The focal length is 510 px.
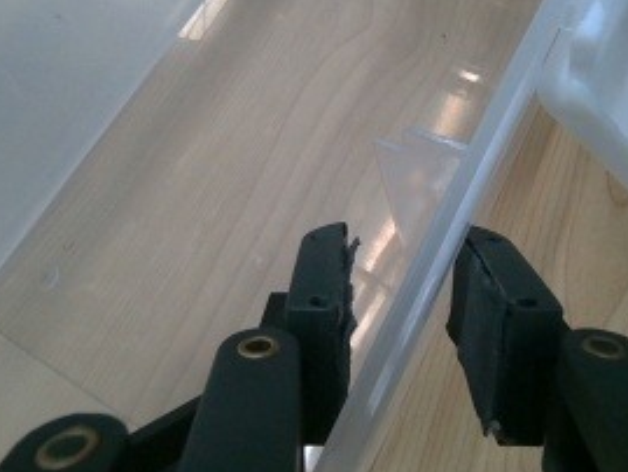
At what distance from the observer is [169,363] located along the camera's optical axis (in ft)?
0.613

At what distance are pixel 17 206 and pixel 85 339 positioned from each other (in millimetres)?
73

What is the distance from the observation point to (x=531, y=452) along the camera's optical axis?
0.491ft

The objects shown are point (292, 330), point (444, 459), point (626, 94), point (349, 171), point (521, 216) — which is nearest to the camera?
point (292, 330)

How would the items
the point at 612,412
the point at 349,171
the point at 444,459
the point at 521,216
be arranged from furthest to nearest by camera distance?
1. the point at 349,171
2. the point at 521,216
3. the point at 444,459
4. the point at 612,412

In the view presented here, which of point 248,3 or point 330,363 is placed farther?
point 248,3

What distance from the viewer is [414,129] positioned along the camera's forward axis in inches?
7.69

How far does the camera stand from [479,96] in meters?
0.195

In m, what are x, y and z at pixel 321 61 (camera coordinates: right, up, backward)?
(0.003, 0.074, -0.217)

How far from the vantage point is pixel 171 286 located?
0.648ft

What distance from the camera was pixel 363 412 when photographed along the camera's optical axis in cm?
8.3

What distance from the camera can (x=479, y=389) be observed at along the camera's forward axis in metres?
0.082

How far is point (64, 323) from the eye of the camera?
0.664 ft

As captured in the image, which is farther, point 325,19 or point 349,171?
point 325,19

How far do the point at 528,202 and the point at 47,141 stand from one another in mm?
208

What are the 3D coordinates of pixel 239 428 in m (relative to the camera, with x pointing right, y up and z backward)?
(-0.008, -0.022, -0.058)

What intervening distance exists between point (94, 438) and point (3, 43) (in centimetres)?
27.2

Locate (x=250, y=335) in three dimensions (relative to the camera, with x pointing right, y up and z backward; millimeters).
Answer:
(-9, -15, -76)

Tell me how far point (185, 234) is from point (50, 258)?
0.059 m

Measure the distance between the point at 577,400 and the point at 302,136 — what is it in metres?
0.162

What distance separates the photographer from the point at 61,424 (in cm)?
6.3

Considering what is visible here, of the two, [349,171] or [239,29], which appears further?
[239,29]

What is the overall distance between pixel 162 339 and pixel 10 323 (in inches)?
2.60
